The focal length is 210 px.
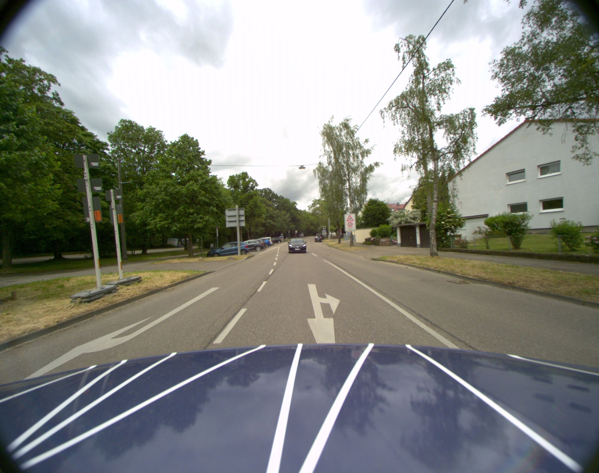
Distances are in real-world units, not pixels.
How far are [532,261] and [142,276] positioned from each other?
18040mm

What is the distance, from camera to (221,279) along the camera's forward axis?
9.24 m

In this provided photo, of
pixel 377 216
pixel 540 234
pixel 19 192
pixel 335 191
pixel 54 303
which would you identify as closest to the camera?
pixel 19 192

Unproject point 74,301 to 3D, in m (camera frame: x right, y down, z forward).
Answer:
(-6.38, 1.75, 5.92)

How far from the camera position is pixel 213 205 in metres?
18.6

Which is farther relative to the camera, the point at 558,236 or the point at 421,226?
the point at 421,226

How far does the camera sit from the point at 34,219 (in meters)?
5.91

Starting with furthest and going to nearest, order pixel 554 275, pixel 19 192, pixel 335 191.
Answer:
1. pixel 335 191
2. pixel 554 275
3. pixel 19 192

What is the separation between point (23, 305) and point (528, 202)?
2906 cm

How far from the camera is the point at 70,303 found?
18.7 ft

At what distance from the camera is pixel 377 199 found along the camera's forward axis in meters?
58.9

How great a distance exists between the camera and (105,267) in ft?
51.6

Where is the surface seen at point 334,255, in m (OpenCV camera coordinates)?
(2.93, 1.44, 18.41)

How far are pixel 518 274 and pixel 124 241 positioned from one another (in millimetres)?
25014

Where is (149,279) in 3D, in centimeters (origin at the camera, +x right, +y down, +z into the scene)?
(-626, 169, 871)

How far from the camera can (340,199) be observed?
2512cm

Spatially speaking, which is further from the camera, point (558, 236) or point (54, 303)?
point (558, 236)

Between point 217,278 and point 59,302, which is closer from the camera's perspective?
point 59,302

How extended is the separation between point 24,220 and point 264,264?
980 centimetres

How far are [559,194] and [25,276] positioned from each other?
118 ft

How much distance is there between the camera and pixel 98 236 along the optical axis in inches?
821

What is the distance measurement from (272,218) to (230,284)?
4980cm

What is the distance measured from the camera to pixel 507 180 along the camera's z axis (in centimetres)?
1849
